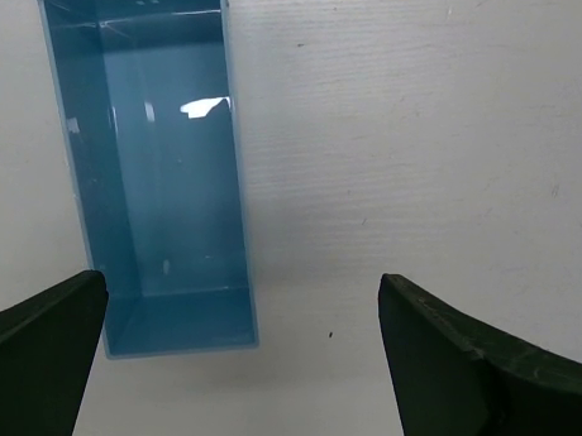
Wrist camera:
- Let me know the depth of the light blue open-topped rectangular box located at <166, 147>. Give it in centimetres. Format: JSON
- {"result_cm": 27.6}
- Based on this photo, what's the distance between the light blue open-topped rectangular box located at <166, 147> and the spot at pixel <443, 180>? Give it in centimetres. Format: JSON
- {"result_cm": 16.1}
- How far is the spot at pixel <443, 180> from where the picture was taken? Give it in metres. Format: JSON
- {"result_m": 0.297}
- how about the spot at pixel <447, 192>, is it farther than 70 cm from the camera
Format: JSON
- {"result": false}
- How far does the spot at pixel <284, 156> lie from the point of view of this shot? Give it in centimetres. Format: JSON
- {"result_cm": 28.6}
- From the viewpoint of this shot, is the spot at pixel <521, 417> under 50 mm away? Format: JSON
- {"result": false}
